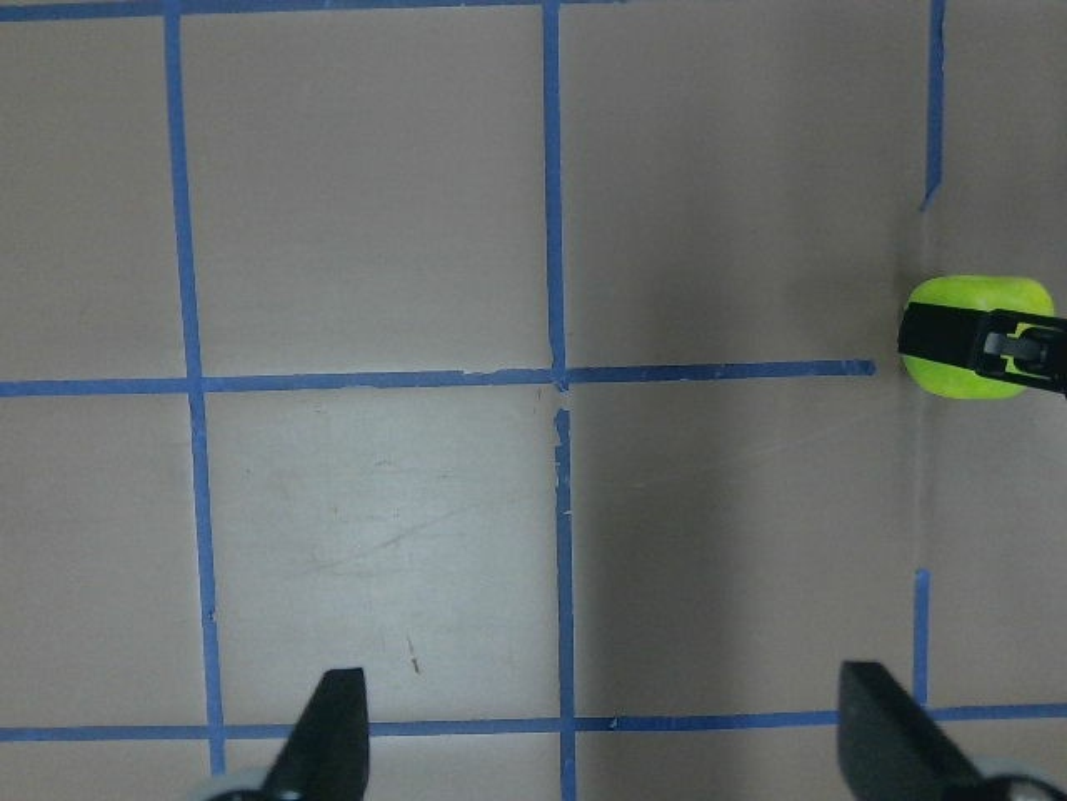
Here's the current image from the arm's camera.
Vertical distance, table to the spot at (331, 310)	0.0 centimeters.
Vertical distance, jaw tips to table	35.1 centimeters.
